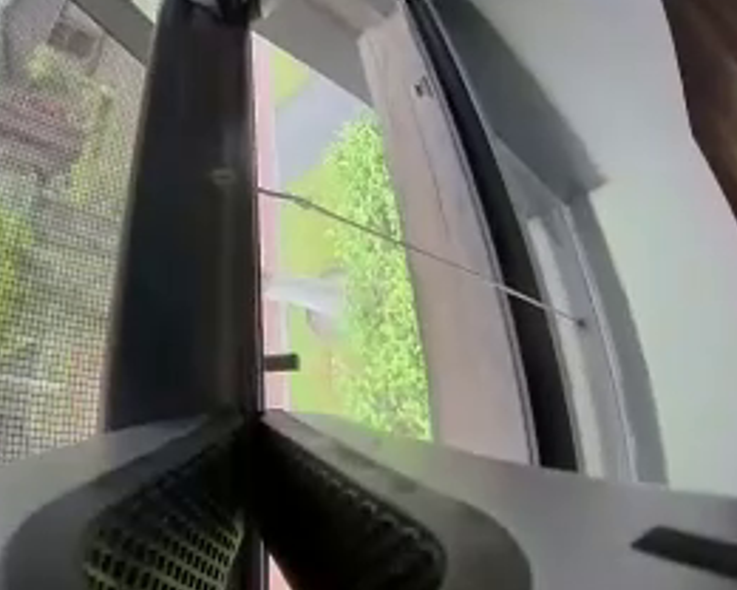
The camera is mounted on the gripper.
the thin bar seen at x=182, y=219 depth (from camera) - 107 millimeters
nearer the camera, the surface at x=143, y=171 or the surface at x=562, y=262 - the surface at x=143, y=171
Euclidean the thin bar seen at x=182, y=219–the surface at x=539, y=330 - 296 millimeters
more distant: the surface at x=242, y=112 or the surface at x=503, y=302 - the surface at x=503, y=302
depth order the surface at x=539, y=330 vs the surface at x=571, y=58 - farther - the surface at x=571, y=58
